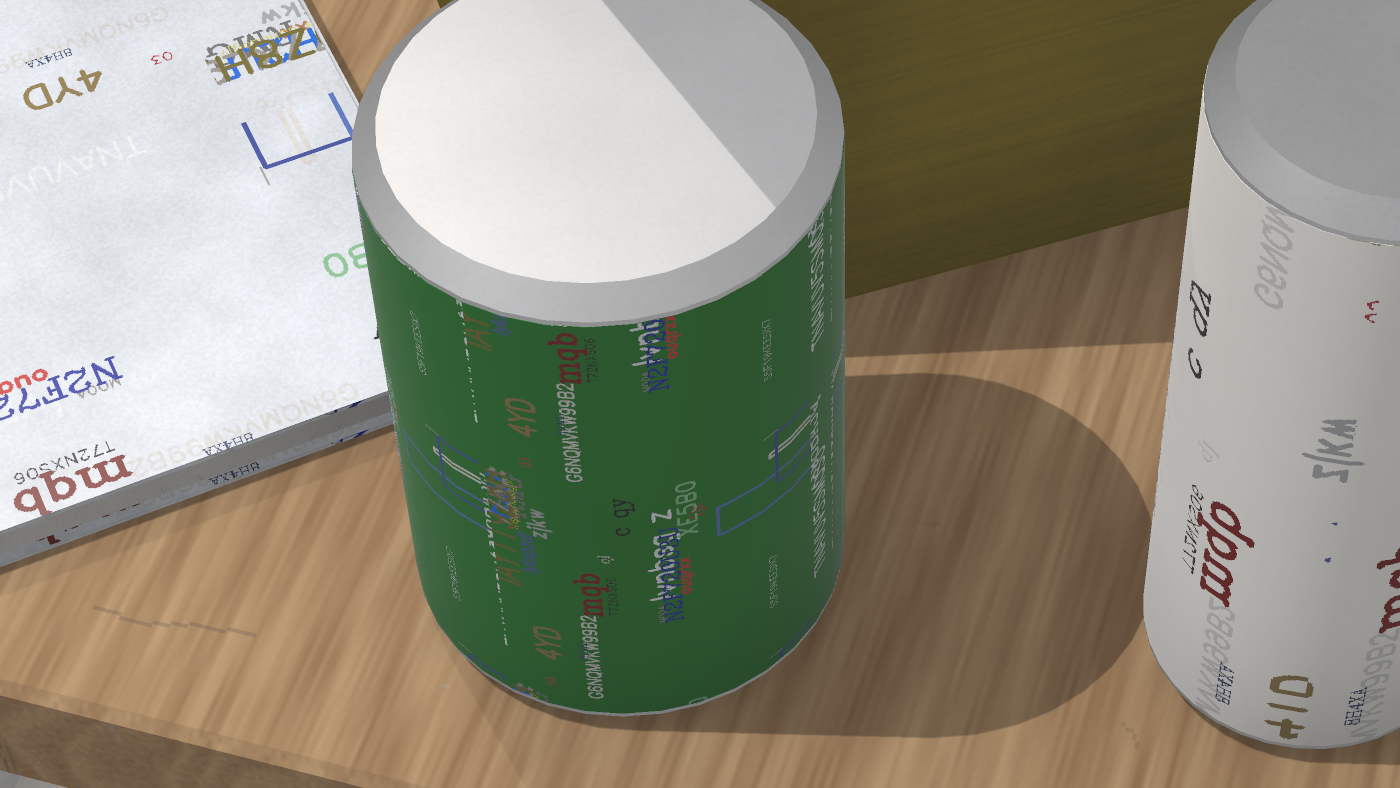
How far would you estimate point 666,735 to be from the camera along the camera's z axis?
1.883ft

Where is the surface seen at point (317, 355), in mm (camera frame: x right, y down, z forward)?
(-69, -7, 616)

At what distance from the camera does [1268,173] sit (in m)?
0.471

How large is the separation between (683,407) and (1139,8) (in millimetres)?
136

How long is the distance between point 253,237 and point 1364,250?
240 millimetres

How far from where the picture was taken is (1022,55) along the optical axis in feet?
1.959

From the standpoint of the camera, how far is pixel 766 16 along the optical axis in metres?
0.524

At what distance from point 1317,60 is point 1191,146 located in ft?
0.490

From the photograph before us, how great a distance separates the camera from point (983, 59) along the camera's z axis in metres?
0.595

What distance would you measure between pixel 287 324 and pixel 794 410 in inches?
5.03

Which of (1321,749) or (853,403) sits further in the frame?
(853,403)

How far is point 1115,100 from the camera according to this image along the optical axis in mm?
614

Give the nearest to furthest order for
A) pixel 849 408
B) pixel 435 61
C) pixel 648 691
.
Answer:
pixel 435 61 < pixel 648 691 < pixel 849 408

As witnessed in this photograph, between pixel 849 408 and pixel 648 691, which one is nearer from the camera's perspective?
pixel 648 691

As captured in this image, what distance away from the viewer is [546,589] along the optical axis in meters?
0.547

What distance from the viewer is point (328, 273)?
0.628 metres

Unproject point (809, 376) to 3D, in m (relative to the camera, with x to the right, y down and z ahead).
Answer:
(0.017, -0.003, 0.529)

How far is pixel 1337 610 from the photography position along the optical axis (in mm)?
533

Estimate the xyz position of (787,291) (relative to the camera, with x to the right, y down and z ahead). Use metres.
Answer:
(0.013, -0.015, 0.506)

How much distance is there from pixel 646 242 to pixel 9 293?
177 millimetres

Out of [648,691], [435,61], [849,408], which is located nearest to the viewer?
[435,61]

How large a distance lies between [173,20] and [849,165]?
148 millimetres

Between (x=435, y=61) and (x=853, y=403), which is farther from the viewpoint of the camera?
(x=853, y=403)
